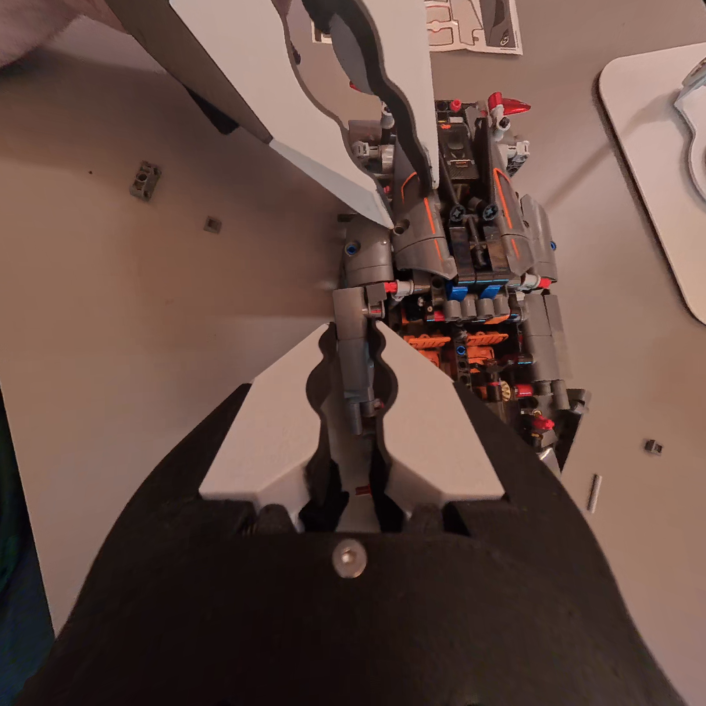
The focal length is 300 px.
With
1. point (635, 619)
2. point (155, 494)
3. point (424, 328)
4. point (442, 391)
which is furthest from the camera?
point (635, 619)

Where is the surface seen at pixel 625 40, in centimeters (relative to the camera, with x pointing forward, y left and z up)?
(24.2, -22.3, 25.5)

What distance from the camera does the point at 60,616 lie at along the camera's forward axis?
15.5 centimetres

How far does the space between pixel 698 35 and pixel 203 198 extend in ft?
1.41

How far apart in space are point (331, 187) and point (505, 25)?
246 millimetres

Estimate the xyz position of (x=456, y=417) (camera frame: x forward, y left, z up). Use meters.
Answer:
(0.082, -0.029, -0.018)

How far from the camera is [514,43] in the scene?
22.9 centimetres

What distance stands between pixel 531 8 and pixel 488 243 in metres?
0.26

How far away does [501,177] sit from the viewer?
0.484 feet

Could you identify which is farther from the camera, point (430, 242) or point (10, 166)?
point (10, 166)

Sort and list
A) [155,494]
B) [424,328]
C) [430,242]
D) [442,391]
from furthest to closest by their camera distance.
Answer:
[424,328] → [430,242] → [442,391] → [155,494]

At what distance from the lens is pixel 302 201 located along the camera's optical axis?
0.649ft

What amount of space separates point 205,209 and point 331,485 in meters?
0.19

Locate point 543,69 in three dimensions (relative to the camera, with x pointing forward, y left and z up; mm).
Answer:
(231, -148, 221)

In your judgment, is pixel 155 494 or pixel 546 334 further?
pixel 546 334

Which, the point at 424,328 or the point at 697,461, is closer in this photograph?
the point at 424,328

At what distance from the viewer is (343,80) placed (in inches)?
8.33

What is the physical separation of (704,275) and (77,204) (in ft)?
1.42

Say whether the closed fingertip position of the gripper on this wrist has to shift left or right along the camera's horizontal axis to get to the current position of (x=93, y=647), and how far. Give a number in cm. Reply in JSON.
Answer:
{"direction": "left", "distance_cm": 3.8}

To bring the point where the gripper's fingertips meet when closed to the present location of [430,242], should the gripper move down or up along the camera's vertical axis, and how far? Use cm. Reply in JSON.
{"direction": "up", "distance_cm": 3.7}

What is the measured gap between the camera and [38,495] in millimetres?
160

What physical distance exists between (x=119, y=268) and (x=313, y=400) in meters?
0.17

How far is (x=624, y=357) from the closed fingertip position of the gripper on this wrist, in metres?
0.20

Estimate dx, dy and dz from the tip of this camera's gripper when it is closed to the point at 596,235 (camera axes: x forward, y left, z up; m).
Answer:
(0.065, -0.179, 0.071)

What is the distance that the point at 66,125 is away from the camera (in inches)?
7.33

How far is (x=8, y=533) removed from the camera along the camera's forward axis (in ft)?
0.63

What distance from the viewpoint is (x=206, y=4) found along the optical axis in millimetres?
88
